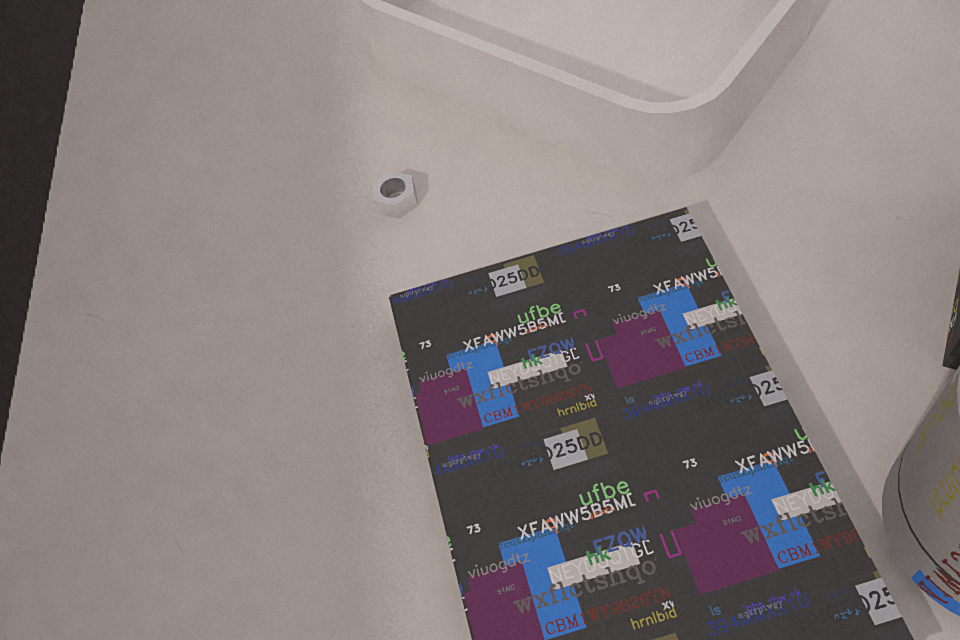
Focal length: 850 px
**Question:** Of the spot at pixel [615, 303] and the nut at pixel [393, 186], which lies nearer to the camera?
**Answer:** The spot at pixel [615, 303].

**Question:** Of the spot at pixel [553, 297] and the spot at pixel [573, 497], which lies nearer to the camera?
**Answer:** The spot at pixel [573, 497].

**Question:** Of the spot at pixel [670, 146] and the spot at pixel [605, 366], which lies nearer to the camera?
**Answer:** The spot at pixel [605, 366].

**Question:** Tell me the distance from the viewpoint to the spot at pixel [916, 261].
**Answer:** 355 mm.

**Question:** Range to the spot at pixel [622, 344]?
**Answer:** 331 mm.

